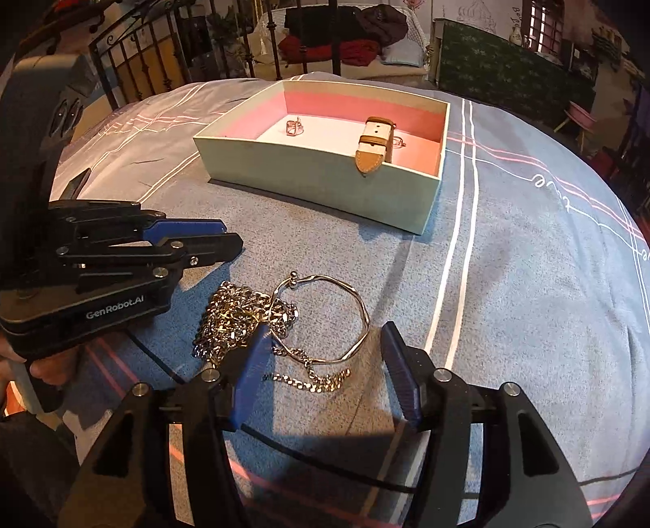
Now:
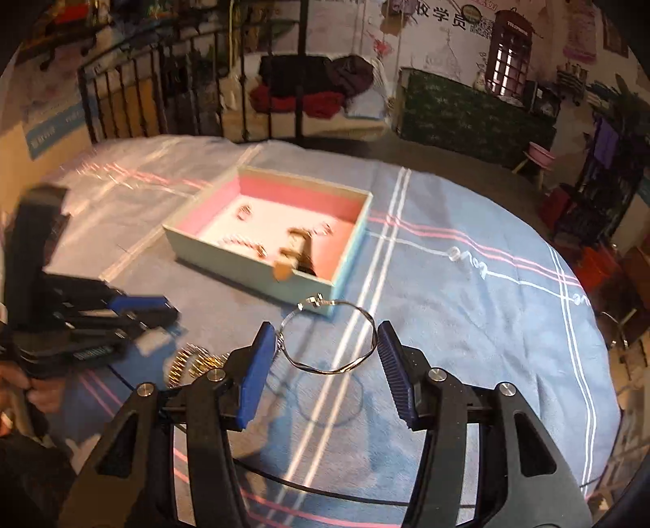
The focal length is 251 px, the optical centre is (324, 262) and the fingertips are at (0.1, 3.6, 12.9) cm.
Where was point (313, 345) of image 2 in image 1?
[407, 273]
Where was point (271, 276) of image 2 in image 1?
[354, 169]
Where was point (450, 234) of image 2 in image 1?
[529, 161]
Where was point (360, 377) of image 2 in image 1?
[477, 308]
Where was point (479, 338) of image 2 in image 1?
[580, 277]
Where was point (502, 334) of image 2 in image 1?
[591, 277]
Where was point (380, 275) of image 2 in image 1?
[473, 190]
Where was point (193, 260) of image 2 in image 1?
[233, 177]
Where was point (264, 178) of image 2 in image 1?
[316, 89]
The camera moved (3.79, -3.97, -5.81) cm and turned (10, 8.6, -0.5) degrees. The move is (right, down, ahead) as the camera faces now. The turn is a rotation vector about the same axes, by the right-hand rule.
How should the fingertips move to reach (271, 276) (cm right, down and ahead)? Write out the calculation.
In image 1: (354, 169)
Lens distortion: small
Without the rotation = (354, 169) rotated by (-10, -8.6, 0.5) degrees = (316, 217)
Parallax in y = 217 - 276 = -59 px
Pixels from centre = 217 - 262 = -45 px
Depth = (focal length × move down - pixels from centre × move ahead) / parallax = (251 × (-3.97) - (-45) × (-5.81)) / (-59) = (-996.47 - 261.45) / (-59) = -1257.92 / (-59) = 21.3 cm
Right of the camera = (x - centre x) × depth / focal length = (271 - 324) × 21.3 / 251 = -4.5 cm
Down from the camera = (y - centre y) × depth / focal length = (276 - 262) × 21.3 / 251 = 1.2 cm
Offset = (right, down, depth) - fingertips = (-4.5, 1.2, 21.3) - (0.1, 3.6, 12.9) = (-4.6, -2.4, 8.4) cm
Between the fingers? no
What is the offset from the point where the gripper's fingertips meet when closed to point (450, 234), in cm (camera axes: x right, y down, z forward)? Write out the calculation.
In image 1: (529, 161)
Lens distortion: too large to triangulate
Estimated depth ≈ 31.7 cm
Right of the camera ≈ 17.7 cm
Down from the camera ≈ -3.8 cm
Offset = (right, down, depth) - fingertips = (17.7, -3.8, 31.7) - (0.1, 3.6, 12.9) = (17.6, -7.4, 18.8) cm
Between the fingers? no
